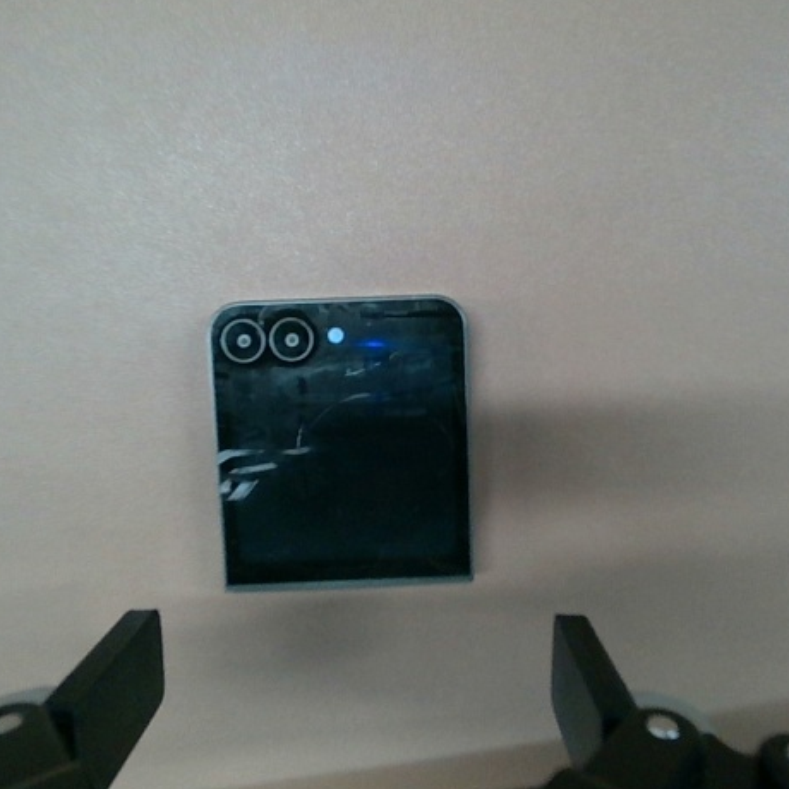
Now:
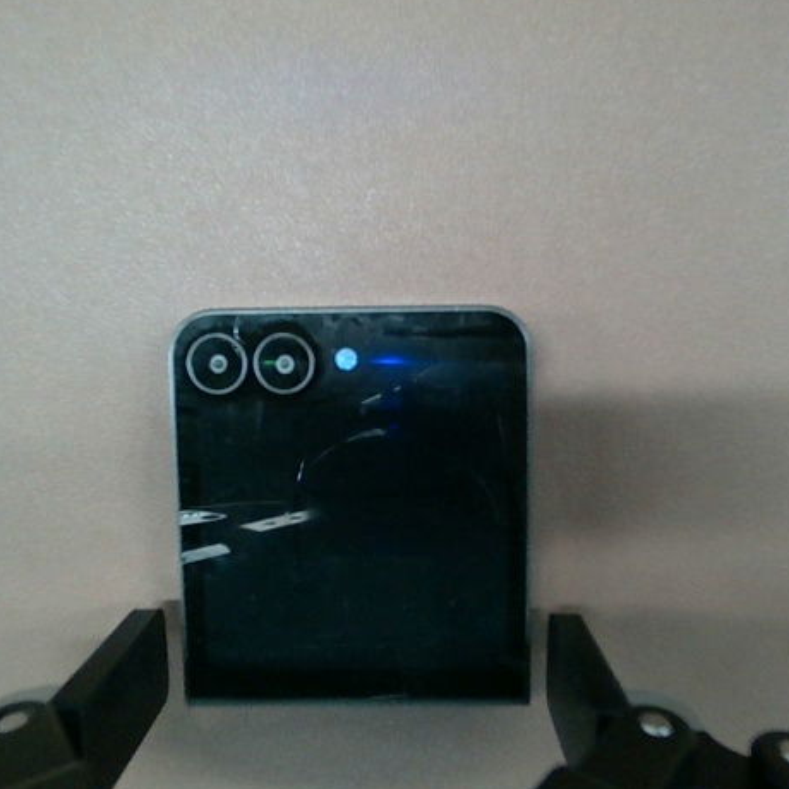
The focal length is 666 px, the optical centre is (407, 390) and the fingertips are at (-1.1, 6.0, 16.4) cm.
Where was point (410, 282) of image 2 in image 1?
[380, 279]
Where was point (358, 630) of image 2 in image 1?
[349, 535]
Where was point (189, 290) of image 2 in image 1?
[215, 288]
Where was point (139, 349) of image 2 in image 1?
[178, 333]
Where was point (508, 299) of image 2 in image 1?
[451, 290]
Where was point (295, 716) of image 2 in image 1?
[305, 604]
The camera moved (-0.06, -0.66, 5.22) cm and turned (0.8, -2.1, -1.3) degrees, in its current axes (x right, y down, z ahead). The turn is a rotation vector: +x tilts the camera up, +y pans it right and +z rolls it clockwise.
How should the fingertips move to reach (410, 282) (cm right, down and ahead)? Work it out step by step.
Same point in image 1: (380, 279)
Lens distortion: small
With the camera's turn undone = (380, 279) rotated by (-0.8, 2.1, 1.3) degrees = (407, 288)
Parallax in y = 288 - 282 = 6 px, too small to triangulate
Estimated depth ≈ 14.4 cm
Right of the camera = (x - centre x) * depth / focal length = (410 - 407) * 14.4 / 666 = 0.1 cm
Down from the camera = (y - centre y) * depth / focal length = (282 - 390) * 14.4 / 666 = -2.3 cm
From the fingertips = (right, down, depth) - fingertips = (0.1, -2.3, 14.4) - (-1.1, 6.0, 16.4) = (1.2, -8.3, -2.0) cm
Would the fingertips close on that exact spot? no
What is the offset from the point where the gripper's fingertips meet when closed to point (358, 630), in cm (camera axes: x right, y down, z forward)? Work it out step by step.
Same point in image 1: (349, 535)
Lens distortion: small
With the camera's turn undone = (349, 535) rotated by (-0.8, 2.1, 1.3) degrees = (370, 543)
Parallax in y = 543 - 630 = -87 px
Pixels from centre = 543 - 390 = 153 px
Depth = (focal length * move down - pixels from centre * move ahead) / parallax = (666 * (-0.66) - 153 * 5.22) / (-87) = (-439.56 - 798.66) / (-87) = -1238.22 / (-87) = 14.2 cm
Right of the camera = (x - centre x) * depth / focal length = (358 - 407) * 14.2 / 666 = -1.0 cm
Down from the camera = (y - centre y) * depth / focal length = (630 - 390) * 14.2 / 666 = 5.1 cm
From the fingertips = (right, down, depth) - fingertips = (-1.0, 5.1, 14.2) - (-1.1, 6.0, 16.4) = (0.1, -0.9, -2.2) cm
Would the fingertips close on that exact spot? maybe
